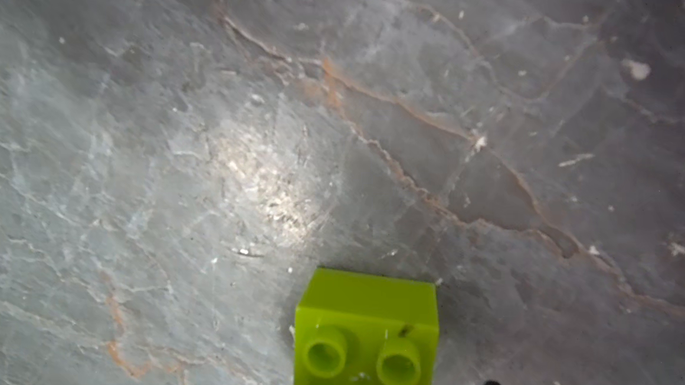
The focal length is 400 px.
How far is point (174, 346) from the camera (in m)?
0.118
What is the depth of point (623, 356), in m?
0.101
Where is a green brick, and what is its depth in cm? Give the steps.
Location: (366, 347)
Endpoints: (295, 351), (432, 370)
Apparent size = sqrt((432 - 295)**2 + (370 - 351)**2) = 138 px
Actual size ~ 3.0 cm
Depth = focal length * actual size / apparent size = 400 * 3.0 / 138 = 8.7 cm
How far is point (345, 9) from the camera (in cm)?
8.7
